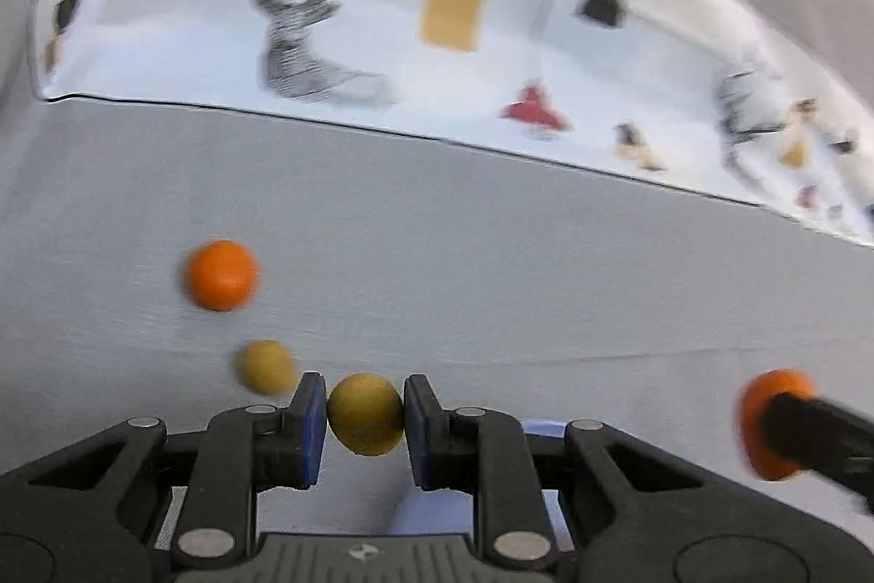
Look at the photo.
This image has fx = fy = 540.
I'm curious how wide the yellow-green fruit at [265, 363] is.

Approx. 3 cm.

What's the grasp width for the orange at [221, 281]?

Approx. 4 cm.

